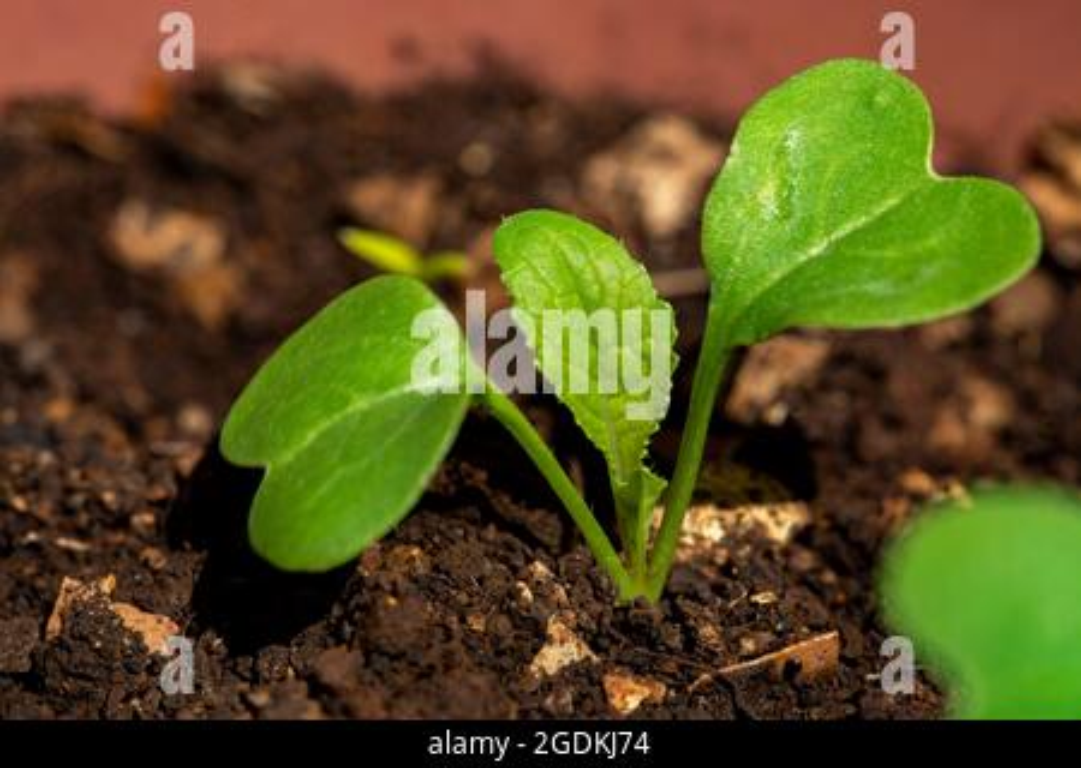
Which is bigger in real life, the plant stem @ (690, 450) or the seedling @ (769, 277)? the seedling
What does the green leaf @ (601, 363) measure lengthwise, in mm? around 20 mm
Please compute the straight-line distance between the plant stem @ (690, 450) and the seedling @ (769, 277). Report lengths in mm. around 11 mm
